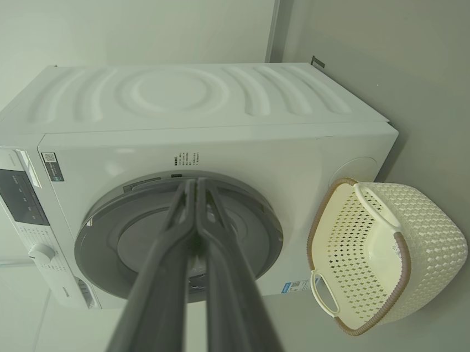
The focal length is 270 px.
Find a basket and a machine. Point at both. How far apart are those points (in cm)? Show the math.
Basket: at (432, 241), depth ≈ 39.9 cm
Machine: at (189, 114), depth ≈ 54.5 cm
Gap in the image plane ≈ 42.8 cm
Depth gap = 54.5 − 39.9 = 14.6 cm
Distance = √(gap in the image plane² + depth gap²) = √(42.8² + 14.6²) = 45.2 cm
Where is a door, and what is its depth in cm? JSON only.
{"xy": [100, 241], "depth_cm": 56.9}
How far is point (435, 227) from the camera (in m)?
0.419
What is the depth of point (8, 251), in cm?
143.3
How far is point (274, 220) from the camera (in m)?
0.552
